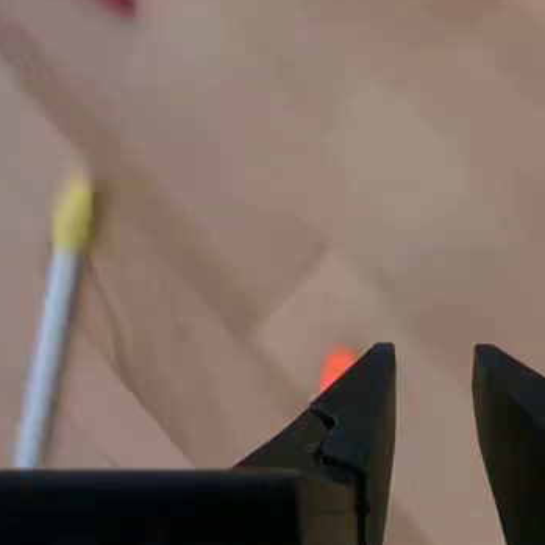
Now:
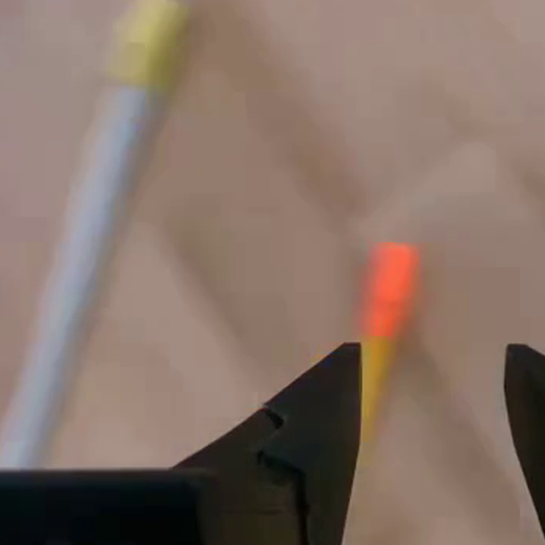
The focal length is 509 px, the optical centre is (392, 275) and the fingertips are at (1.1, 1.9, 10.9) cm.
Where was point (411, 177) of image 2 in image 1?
[287, 286]
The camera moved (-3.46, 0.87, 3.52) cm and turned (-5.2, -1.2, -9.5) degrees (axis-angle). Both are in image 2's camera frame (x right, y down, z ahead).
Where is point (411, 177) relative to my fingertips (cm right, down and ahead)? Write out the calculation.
Match in image 1: (287, 286)
Lens distortion: small
Without the rotation = (287, 286) rotated by (5.2, 1.2, 9.5) degrees = (301, 223)
Disparity in x = 301 − 411 = -110 px
Pixels from centre = 301 − 392 = -91 px
Depth = (focal length × move right − pixels from centre × move ahead) ÷ disparity = (509 × (-3.46) − (-91) × 3.52) ÷ (-110) = (-1761.14 − (-320.32)) ÷ (-110) = -1440.82 ÷ (-110) = 13.1 cm
Right of the camera = (x − centre x) × depth ÷ focal length = (411 − 392) × 13.1 ÷ 509 = 0.5 cm
Down from the camera = (y − centre y) × depth ÷ focal length = (177 − 275) × 13.1 ÷ 509 = -2.5 cm
From the fingertips = (right, down, depth) − fingertips = (0.5, -2.5, 13.1) − (1.1, 1.9, 10.9) = (-0.6, -4.4, 2.2) cm
Between the fingers? no
